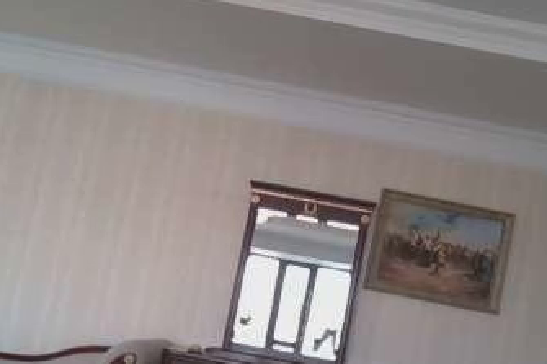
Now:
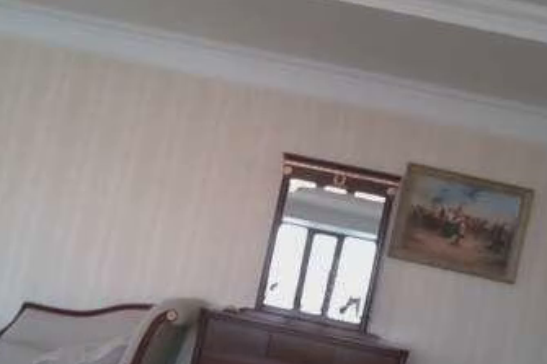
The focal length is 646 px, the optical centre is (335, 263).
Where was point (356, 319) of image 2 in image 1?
[332, 355]
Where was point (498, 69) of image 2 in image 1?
[474, 89]
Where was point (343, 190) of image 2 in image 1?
[315, 218]
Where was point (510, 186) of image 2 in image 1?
[489, 211]
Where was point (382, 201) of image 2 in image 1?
[356, 229]
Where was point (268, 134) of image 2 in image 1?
[234, 162]
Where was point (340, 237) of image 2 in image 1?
[313, 268]
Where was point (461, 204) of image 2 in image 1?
[439, 231]
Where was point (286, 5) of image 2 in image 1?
[249, 24]
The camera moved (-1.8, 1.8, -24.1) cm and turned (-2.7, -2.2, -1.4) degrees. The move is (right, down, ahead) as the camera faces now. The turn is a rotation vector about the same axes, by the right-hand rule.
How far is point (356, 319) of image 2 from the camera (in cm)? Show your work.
Match in image 1: (332, 355)
Lens distortion: small
Without the rotation = (332, 355) rotated by (2.7, 2.2, 1.4) degrees = (355, 324)
Disparity in y = 324 − 319 = 5 px, too small to triangulate
Depth by eye ≈ 389.8 cm
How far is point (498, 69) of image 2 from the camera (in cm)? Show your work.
Match in image 1: (474, 89)
Lens distortion: small
Without the rotation = (474, 89) rotated by (2.7, 2.2, 1.4) degrees = (507, 58)
Disparity in y = 58 − 69 = -11 px
Pixels from centre = 58 − 263 = -205 px
Depth = (focal length × move down − pixels from centre × move ahead) / disparity = (646 × 1.8 − (-205) × (-24.1)) / (-11) = (1162.8 − 4940.5) / (-11) = -3777.7 / (-11) = 343.4 cm
